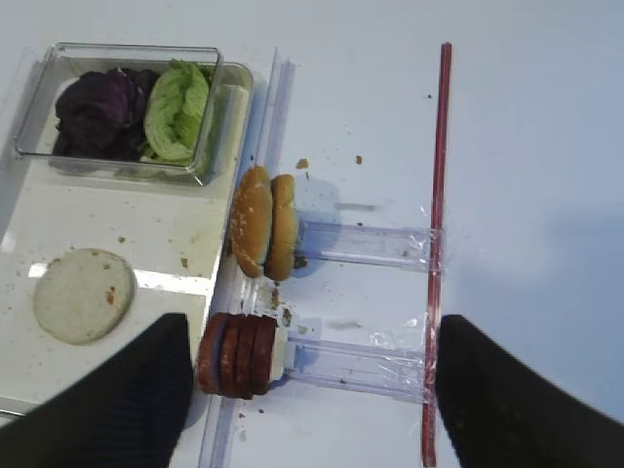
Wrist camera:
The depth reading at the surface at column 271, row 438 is 39.5 centimeters.
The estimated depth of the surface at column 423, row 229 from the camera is 43.8 centimeters.
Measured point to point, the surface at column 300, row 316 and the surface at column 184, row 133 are 21.3 centimeters apart.
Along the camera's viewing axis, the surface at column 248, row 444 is 39.7 centimeters out.
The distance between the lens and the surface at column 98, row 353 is 44.0 centimeters.
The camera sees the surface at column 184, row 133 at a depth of 47.3 centimeters.
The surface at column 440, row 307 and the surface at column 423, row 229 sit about 7.2 centimeters from each other.
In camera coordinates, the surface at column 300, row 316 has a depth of 42.6 centimeters.
